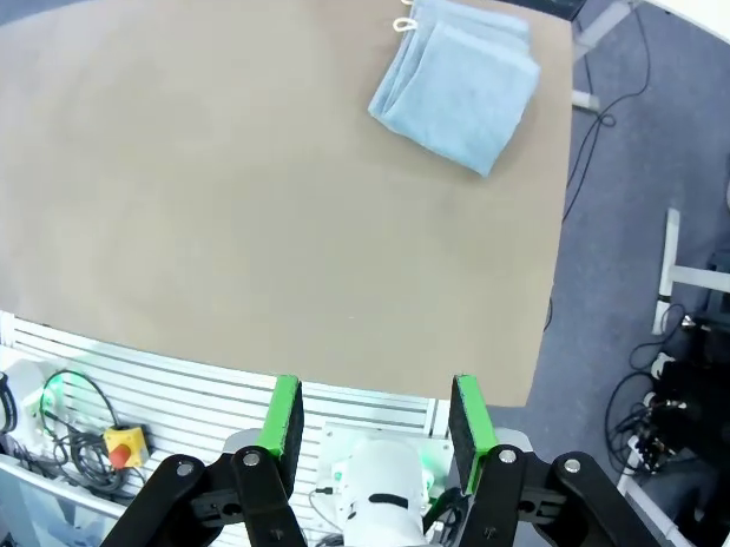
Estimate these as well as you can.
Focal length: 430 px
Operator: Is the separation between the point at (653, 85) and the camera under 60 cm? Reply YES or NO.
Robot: NO
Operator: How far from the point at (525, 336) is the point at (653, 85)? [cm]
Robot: 150.0 cm
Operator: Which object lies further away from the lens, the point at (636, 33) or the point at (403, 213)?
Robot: the point at (636, 33)
